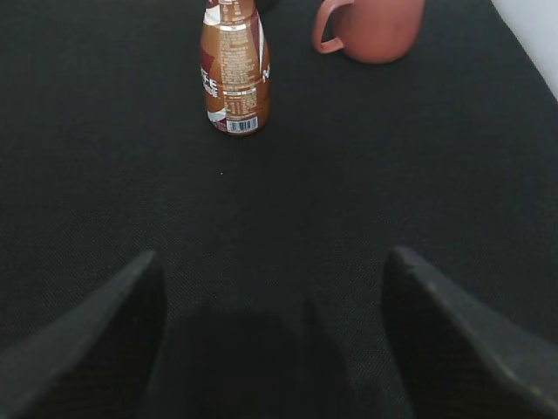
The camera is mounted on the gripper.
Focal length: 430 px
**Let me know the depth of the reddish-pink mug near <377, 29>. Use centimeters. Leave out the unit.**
40.0

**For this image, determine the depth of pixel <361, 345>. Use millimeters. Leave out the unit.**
267

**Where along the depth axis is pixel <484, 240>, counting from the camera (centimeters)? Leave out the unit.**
31.2

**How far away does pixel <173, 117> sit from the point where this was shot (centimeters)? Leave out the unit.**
38.0

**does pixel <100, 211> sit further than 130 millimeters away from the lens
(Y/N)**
Y.

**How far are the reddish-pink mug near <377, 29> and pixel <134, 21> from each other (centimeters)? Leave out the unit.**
25.7

